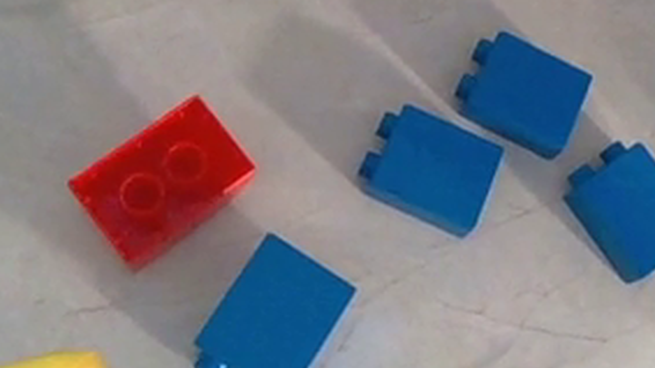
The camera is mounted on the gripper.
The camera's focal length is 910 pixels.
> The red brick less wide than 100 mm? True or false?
True.
